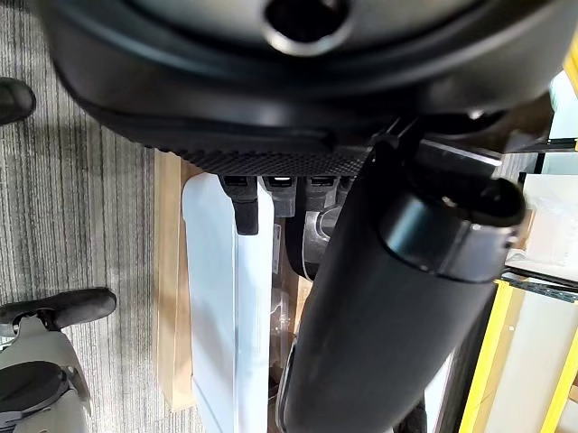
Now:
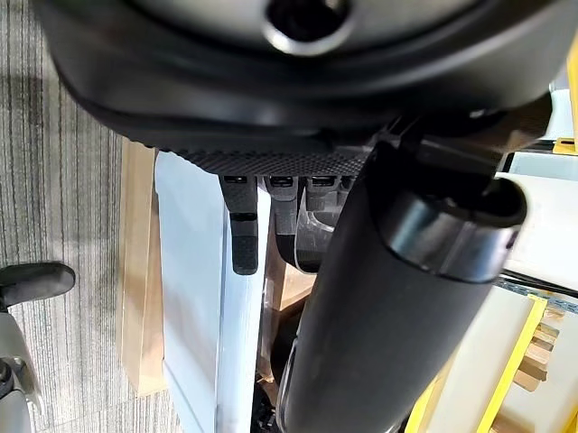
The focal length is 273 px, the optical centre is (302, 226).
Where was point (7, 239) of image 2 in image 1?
[59, 269]
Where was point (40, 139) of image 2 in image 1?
[85, 181]
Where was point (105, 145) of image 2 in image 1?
[140, 182]
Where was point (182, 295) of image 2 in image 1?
[205, 313]
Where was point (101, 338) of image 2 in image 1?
[139, 357]
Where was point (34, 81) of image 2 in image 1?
[80, 133]
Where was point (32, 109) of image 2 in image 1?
[79, 157]
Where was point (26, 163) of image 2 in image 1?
[74, 203]
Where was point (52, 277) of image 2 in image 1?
[97, 301]
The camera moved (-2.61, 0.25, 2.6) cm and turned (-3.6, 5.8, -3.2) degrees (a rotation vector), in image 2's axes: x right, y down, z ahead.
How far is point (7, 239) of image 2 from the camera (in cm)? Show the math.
Same point in image 1: (59, 269)
Lens distortion: small
Without the rotation = (59, 269) rotated by (3.6, -5.8, 3.2) degrees = (5, 239)
Disparity in x = 5 - 7 = -2 px, too small to triangulate
Depth ≈ 46.0 cm
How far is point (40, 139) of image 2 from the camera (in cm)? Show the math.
Same point in image 1: (85, 181)
Lens distortion: small
Without the rotation = (85, 181) rotated by (3.6, -5.8, 3.2) degrees = (36, 144)
Disparity in y = 144 - 139 = 5 px, too small to triangulate
Depth ≈ 44.9 cm
